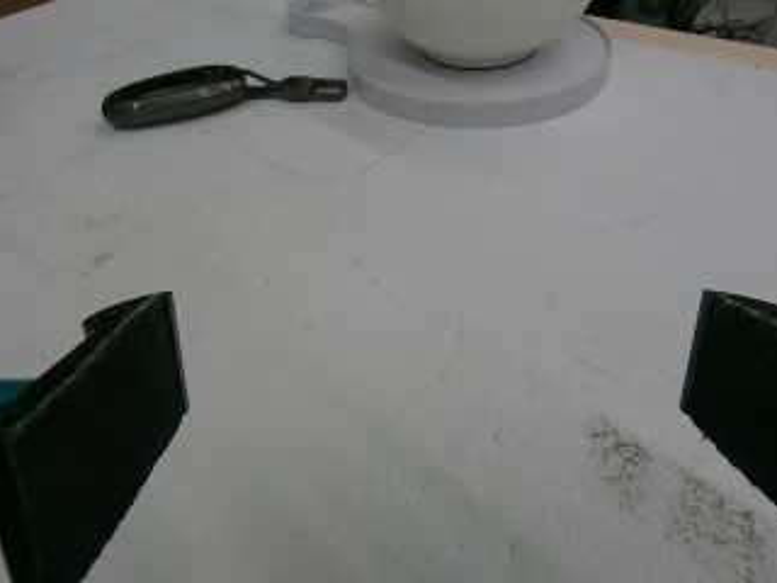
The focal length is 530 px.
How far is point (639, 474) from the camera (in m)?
0.15
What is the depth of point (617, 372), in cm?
17.0
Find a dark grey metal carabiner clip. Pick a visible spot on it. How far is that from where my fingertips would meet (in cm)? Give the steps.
Where the fingertips would meet: pixel (416, 331), depth ≈ 11.2 cm
Dark grey metal carabiner clip: pixel (185, 93), depth ≈ 31.2 cm
Ahead = object depth - fingertip depth = 31.2 - 11.2 = 20.0 cm
Right of the fingertips ≈ -12.1 cm
Down from the fingertips ≈ -12.7 cm
Distance = √(ahead² + right² + down²) = √(20.0² + (-12.1)² + (-12.7)²) = 26.6 cm
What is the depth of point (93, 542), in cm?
6.7
